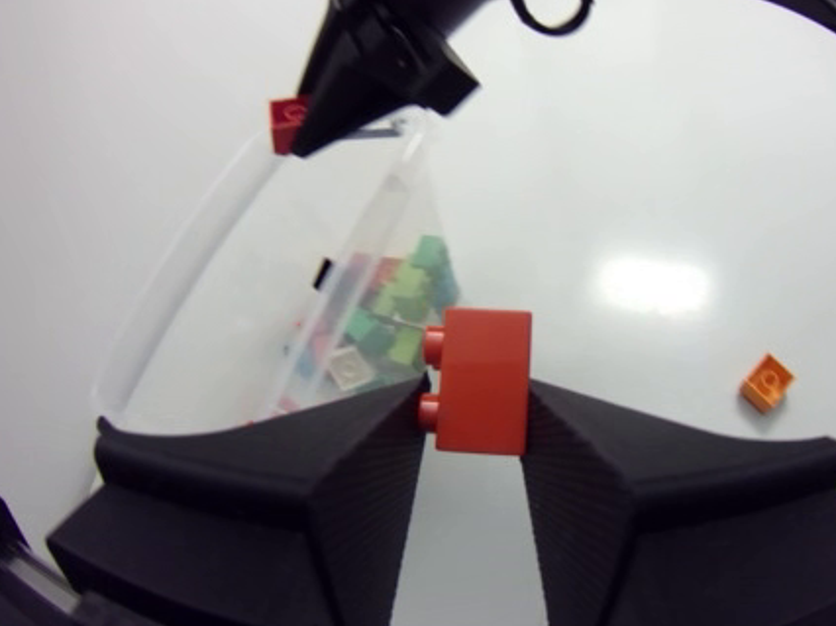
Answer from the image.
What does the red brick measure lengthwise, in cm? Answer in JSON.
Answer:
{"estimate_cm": 3.4}
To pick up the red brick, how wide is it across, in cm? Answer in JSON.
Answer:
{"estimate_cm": 2.1}
